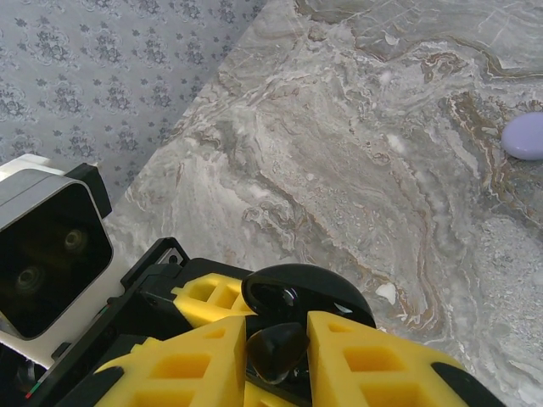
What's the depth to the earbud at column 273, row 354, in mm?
80 mm
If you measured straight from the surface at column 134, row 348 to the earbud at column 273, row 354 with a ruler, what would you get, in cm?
6.5 cm
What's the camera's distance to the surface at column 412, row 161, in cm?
38.0 cm
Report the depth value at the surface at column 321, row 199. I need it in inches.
16.6 in
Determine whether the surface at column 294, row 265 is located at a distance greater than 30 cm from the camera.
no
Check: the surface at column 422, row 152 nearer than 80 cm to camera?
yes
